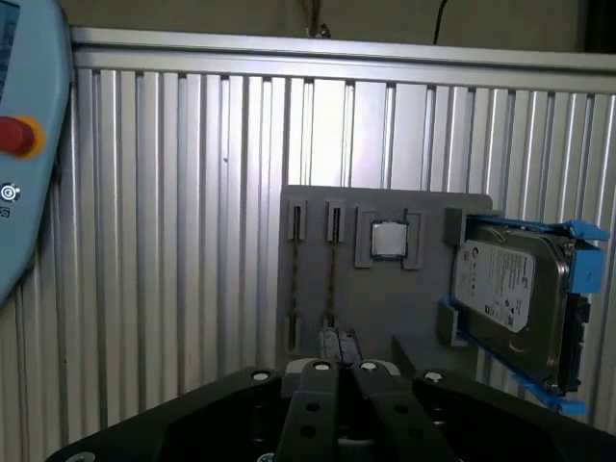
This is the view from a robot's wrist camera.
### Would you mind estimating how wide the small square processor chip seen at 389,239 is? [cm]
3.3 centimeters.

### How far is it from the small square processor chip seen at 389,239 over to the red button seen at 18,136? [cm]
32.7 centimeters.

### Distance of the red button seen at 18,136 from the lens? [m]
0.307 meters.

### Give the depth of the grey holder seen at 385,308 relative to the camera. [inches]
14.8 inches.

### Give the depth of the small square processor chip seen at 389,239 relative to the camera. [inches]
14.0 inches.

